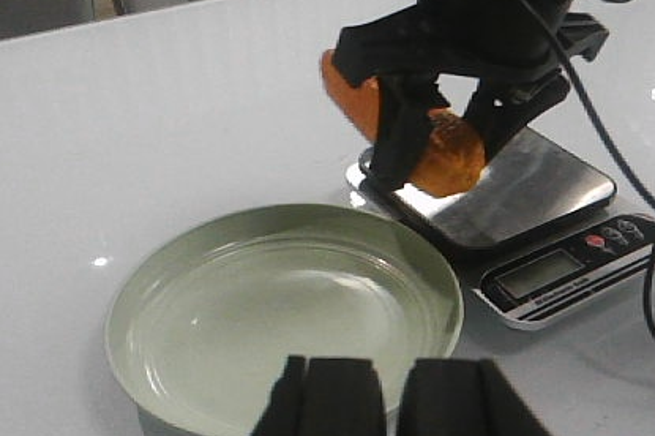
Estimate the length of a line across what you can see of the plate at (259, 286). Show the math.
Physical span ≈ 19.4 cm
Opposite edges: (108, 352), (457, 283)
Span in the image = √((457 − 108)² + (352 − 283)²) = 356 px
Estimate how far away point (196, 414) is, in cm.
39.5
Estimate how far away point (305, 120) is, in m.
0.67
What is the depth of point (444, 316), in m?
0.44
